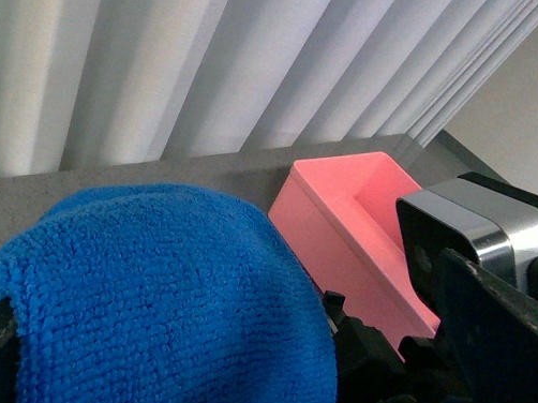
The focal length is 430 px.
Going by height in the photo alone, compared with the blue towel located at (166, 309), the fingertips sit higher.
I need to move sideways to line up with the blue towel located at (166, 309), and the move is 1.9cm to the left.
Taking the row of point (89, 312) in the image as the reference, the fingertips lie above it.
